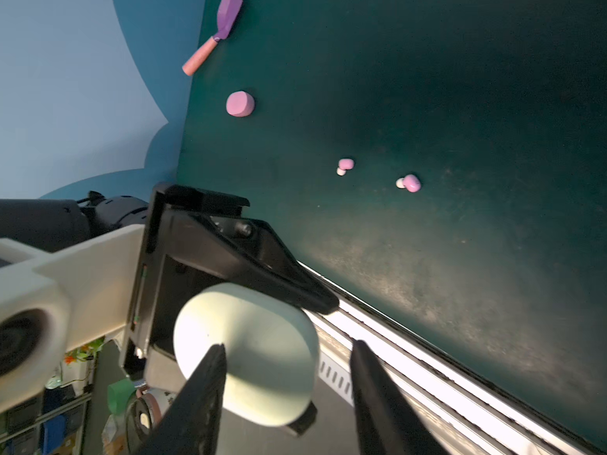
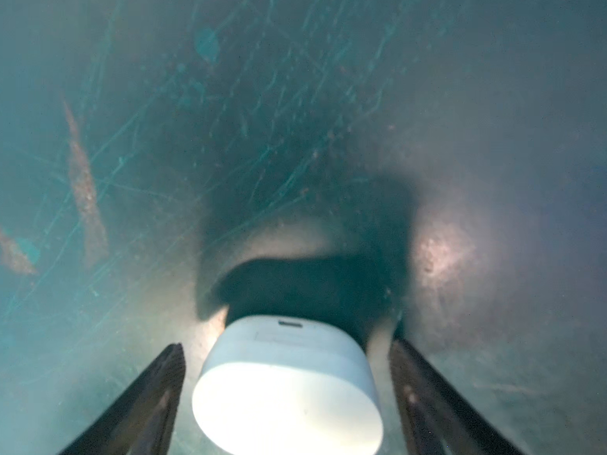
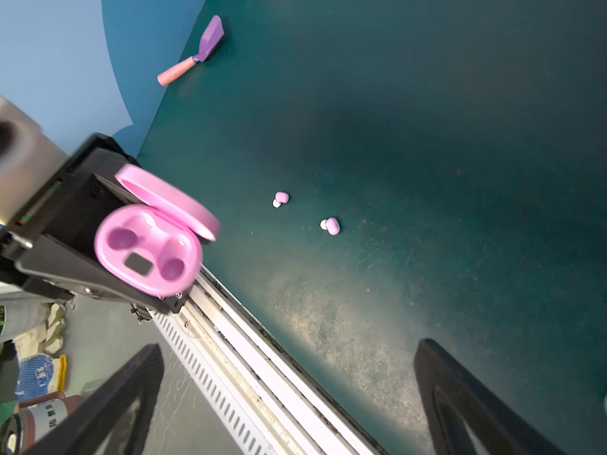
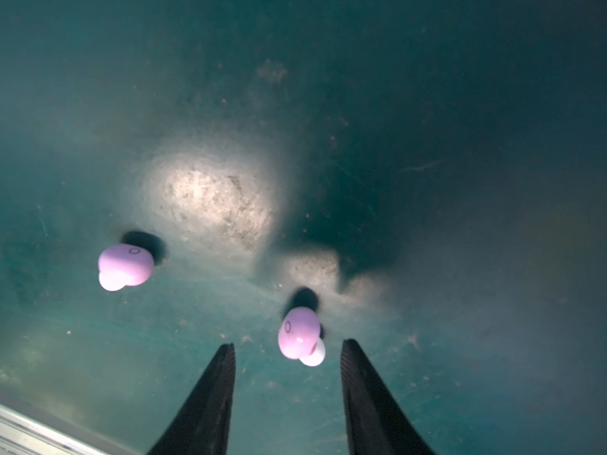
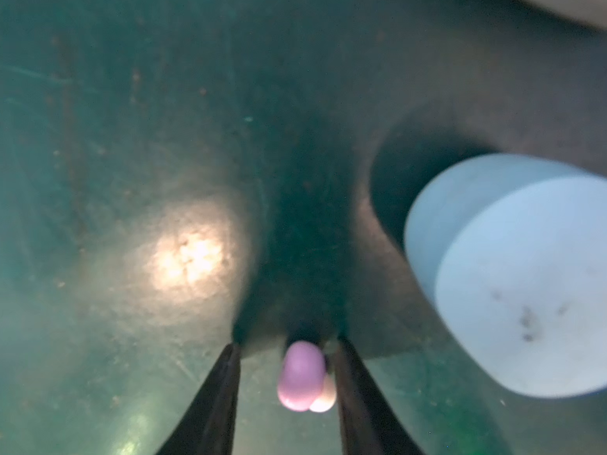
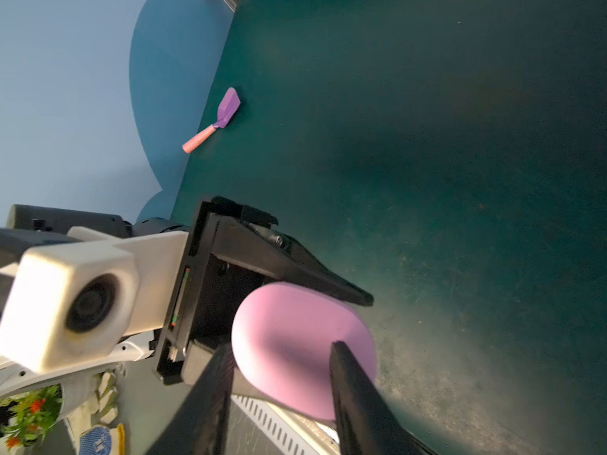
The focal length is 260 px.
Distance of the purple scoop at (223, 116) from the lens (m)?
About 0.612 m

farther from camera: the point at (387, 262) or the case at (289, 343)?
The point at (387, 262)

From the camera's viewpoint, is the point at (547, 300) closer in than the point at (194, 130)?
Yes

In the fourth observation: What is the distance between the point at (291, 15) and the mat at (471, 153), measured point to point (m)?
About 0.070 m

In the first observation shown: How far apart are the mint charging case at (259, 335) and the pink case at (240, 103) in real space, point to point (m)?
About 0.470 m

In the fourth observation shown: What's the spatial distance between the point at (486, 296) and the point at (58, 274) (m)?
About 0.196 m

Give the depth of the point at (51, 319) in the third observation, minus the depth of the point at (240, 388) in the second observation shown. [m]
0.583 m

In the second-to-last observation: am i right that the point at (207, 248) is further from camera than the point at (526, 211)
Yes

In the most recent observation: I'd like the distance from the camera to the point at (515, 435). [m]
About 0.323 m

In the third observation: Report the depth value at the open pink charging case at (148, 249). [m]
About 0.133 m

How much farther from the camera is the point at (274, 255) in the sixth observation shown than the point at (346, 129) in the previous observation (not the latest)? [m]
0.059 m

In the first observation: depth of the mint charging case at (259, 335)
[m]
About 0.098 m

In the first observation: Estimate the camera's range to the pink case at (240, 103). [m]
About 0.476 m

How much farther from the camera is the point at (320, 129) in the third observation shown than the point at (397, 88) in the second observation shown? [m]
0.322 m

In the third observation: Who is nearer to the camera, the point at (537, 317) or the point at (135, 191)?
The point at (135, 191)

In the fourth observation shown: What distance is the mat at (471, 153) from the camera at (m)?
About 0.089 m

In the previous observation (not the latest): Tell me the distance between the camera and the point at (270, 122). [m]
About 0.066 m

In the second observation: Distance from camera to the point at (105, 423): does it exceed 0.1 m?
No

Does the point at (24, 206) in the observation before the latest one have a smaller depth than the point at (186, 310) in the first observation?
Yes

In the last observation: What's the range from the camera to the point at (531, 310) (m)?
About 0.327 m

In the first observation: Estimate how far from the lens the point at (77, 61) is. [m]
About 0.453 m

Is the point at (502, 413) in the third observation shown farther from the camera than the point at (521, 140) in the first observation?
No

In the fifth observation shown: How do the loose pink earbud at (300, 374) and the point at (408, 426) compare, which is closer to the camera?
The loose pink earbud at (300, 374)

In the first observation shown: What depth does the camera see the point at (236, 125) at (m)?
About 0.521 m

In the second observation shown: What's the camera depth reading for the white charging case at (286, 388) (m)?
About 0.079 m

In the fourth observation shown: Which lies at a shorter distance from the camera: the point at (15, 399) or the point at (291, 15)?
The point at (291, 15)

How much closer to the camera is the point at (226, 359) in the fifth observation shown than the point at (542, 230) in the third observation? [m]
0.188 m

